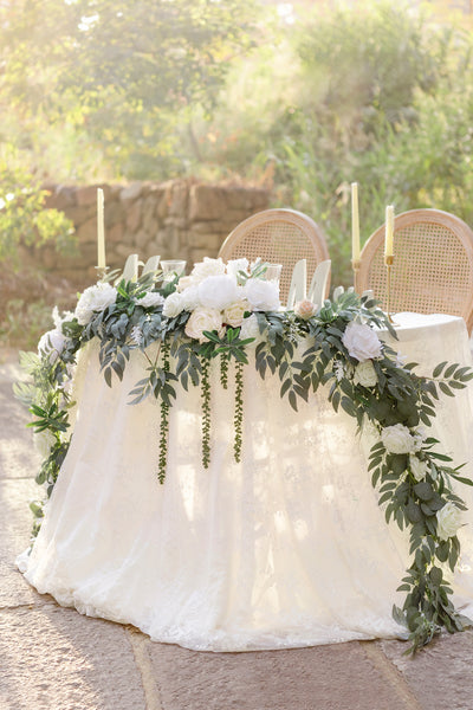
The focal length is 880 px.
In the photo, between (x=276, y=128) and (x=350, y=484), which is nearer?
(x=350, y=484)

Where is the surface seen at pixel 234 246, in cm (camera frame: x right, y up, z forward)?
(-1, 43, 352)

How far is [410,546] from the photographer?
231 centimetres

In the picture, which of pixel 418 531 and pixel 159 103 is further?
pixel 159 103

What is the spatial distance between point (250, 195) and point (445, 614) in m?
5.65

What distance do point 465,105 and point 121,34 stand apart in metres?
3.12

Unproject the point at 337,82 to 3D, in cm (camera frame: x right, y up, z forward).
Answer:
(108, 290, 940)

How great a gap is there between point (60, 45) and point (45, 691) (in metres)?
6.84

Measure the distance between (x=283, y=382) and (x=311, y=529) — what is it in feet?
1.31

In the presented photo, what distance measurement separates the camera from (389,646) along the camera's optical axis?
2.25 m

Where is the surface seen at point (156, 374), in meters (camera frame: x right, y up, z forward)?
(-0.22, -0.05, 2.40)

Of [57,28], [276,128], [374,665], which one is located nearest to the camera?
[374,665]

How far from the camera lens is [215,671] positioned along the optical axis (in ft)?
7.02

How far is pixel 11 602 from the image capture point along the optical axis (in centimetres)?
254

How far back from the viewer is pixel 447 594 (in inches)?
95.1

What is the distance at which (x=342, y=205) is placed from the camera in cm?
786

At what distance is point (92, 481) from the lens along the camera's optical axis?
8.52 ft

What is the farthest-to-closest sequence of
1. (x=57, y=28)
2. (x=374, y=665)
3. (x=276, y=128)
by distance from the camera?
(x=276, y=128) → (x=57, y=28) → (x=374, y=665)

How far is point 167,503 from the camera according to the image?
243 centimetres

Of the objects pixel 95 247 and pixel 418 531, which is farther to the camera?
pixel 95 247

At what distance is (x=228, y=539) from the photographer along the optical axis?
235 cm

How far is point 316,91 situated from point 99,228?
283 inches

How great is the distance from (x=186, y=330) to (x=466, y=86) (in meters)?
6.86
